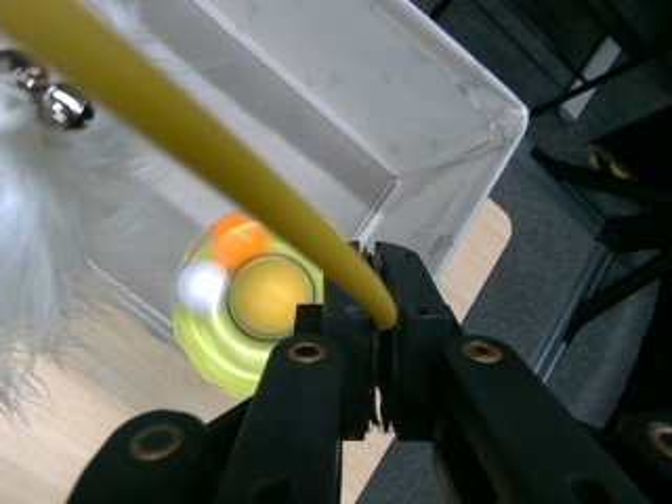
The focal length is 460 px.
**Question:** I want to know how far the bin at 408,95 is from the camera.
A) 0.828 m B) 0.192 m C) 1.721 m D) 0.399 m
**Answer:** D

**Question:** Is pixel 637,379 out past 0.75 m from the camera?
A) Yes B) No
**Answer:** A

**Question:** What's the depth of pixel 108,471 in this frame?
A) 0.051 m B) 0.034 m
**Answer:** A

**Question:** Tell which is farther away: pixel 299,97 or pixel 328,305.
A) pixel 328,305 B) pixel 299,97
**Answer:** B

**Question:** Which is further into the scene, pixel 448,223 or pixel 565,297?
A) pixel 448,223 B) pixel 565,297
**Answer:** B

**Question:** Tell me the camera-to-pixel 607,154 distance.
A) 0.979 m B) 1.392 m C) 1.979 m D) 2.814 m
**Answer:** B

